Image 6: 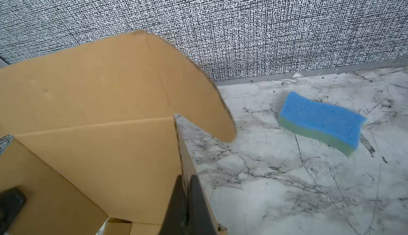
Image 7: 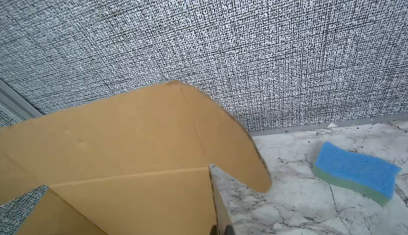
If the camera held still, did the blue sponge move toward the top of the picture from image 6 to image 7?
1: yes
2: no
2: no
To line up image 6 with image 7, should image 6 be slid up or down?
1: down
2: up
1: down
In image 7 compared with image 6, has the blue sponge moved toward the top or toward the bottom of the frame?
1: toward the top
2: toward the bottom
2: toward the bottom
